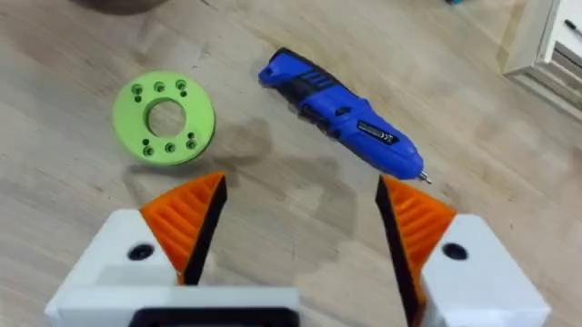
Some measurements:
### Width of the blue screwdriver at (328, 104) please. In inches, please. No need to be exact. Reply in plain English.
Edge to edge, the blue screwdriver at (328, 104) spans 2in.

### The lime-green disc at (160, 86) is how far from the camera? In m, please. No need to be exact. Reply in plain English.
The z-distance from the camera to the lime-green disc at (160, 86) is 0.31m.

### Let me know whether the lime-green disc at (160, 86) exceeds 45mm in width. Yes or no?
yes

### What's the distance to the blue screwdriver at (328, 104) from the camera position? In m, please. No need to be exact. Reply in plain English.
The blue screwdriver at (328, 104) has a depth from the camera of 0.33m.

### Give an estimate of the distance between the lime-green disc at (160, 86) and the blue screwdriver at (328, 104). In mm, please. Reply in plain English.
The 3D distance between the lime-green disc at (160, 86) and the blue screwdriver at (328, 104) comes to 160mm.

